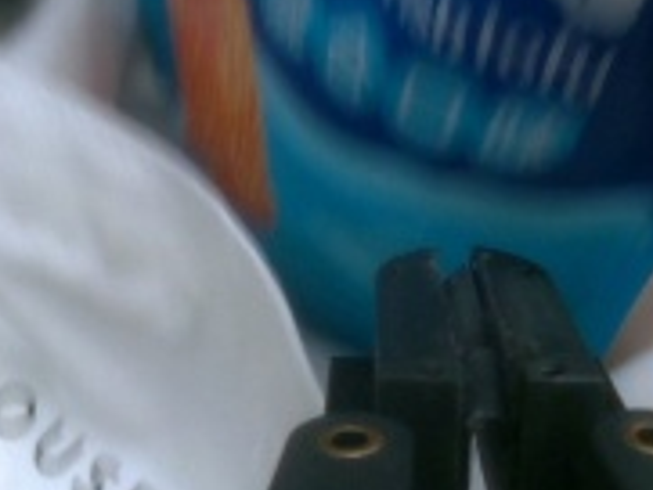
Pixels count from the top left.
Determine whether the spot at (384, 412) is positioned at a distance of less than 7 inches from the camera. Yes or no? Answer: Yes
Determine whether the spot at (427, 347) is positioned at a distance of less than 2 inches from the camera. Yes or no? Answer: No
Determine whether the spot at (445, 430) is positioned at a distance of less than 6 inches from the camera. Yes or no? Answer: Yes
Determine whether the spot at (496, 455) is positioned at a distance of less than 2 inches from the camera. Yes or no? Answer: No
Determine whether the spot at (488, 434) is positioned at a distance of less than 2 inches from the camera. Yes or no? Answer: No
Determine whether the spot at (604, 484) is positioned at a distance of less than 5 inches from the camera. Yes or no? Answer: Yes
